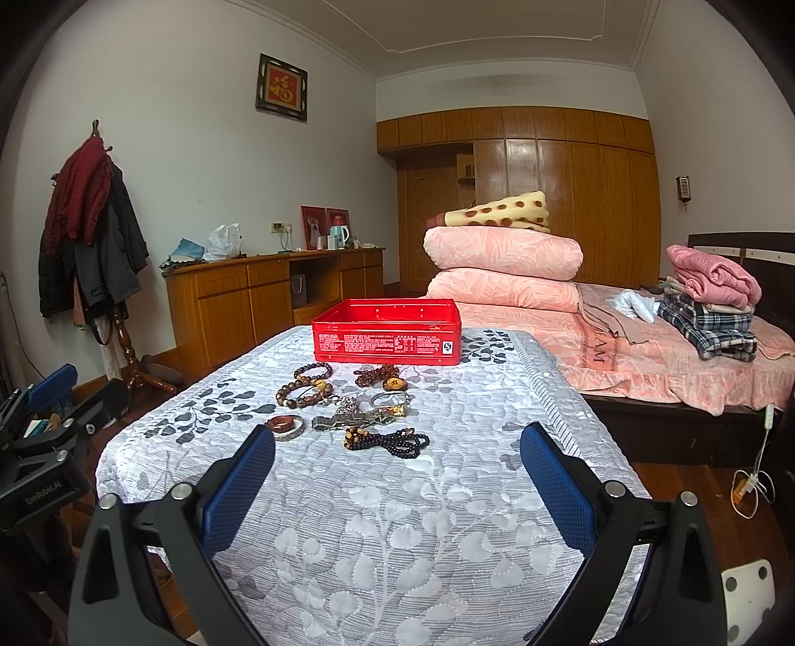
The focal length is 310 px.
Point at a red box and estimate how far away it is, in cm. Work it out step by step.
Pixel: (373, 330)
Edge pixels: (312, 329), (460, 332)
Span in the image = √((460 − 312)² + (332 − 329)²) = 148 px
True span ≈ 24.1 cm
Distance = focal length × true span / span in the image = 310 × 24.1 / 148 = 50.5 cm
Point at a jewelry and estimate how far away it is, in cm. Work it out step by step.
Pixel: (404, 443)
Edge pixels: (343, 442), (429, 443)
Span in the image = √((429 − 343)² + (443 − 442)²) = 86 px
True span ≈ 8.5 cm
Distance = focal length × true span / span in the image = 310 × 8.5 / 86 = 30.6 cm
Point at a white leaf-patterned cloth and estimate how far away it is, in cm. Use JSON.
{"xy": [365, 548], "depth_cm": 17.1}
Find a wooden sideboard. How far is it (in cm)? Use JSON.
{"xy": [227, 306], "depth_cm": 165.5}
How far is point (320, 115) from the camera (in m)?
2.62
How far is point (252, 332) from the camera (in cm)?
184.6
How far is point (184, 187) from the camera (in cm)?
156.7
